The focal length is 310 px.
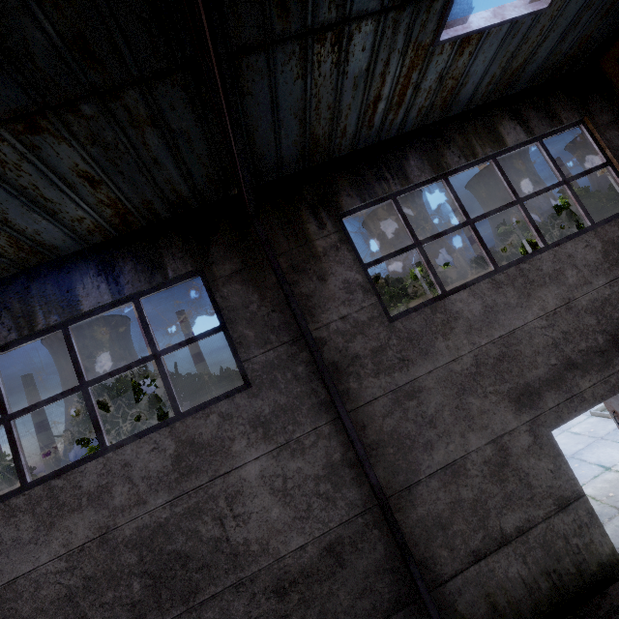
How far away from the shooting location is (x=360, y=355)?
4926 millimetres

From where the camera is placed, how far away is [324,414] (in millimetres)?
4711

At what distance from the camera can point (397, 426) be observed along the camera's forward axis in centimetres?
476

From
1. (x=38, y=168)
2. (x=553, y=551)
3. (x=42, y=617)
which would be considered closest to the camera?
(x=38, y=168)

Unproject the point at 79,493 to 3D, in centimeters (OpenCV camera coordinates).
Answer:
(-317, 254, 427)

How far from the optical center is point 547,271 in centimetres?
546

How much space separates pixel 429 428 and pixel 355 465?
4.21 ft

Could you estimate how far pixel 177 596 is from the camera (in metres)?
4.12

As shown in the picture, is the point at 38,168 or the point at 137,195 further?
the point at 137,195

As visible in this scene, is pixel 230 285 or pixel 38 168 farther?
pixel 230 285

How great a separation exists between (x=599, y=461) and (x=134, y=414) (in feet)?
78.1

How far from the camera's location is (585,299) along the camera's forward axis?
5410 millimetres

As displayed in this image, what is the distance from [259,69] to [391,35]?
1.79 metres

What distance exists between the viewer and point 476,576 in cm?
444

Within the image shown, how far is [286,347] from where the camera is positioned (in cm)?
486

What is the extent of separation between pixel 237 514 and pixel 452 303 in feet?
15.2

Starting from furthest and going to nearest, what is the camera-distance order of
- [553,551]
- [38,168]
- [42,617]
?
[553,551] → [42,617] → [38,168]

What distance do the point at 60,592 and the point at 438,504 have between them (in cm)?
525

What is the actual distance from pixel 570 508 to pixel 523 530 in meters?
0.83

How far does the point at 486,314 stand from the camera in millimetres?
5219

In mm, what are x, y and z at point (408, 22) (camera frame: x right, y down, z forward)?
(1244, -3599, 3885)

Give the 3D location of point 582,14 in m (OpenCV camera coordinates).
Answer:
(4.47, -4.81, 5.06)

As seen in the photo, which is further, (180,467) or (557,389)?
(557,389)
